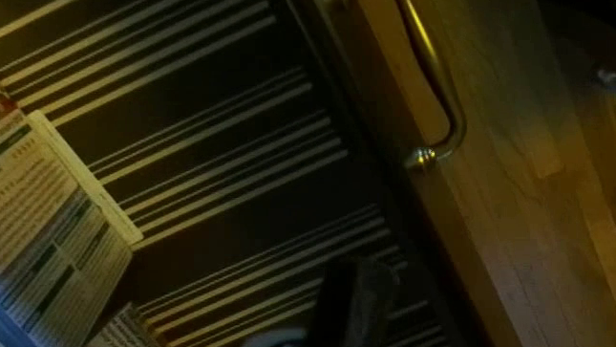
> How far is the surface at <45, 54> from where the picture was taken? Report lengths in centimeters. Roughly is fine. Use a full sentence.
In this image, the depth of the surface at <45, 54> is roughly 43 cm.
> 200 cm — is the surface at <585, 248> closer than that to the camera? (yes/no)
yes
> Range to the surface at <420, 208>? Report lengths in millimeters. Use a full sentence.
The z-distance from the camera to the surface at <420, 208> is 305 mm.
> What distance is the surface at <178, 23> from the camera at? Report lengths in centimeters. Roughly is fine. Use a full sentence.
From the viewpoint of this photo, the surface at <178, 23> is 42 cm away.
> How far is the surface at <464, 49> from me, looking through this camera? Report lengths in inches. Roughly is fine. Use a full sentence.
Relative to the camera, the surface at <464, 49> sits at a depth of 57 in.
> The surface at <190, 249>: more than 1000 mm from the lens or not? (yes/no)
no
